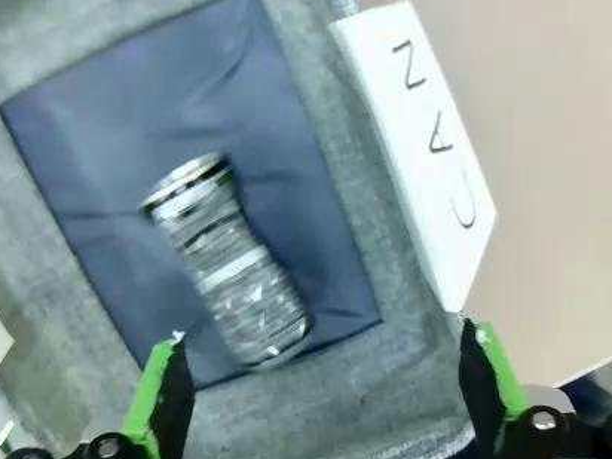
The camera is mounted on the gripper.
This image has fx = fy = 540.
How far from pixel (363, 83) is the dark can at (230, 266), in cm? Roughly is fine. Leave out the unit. 12
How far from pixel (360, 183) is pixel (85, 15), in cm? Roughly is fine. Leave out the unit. 17
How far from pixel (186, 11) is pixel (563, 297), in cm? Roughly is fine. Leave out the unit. 30
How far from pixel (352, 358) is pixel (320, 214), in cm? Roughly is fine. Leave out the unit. 9
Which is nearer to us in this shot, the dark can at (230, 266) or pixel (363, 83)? pixel (363, 83)
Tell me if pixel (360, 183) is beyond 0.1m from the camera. Yep
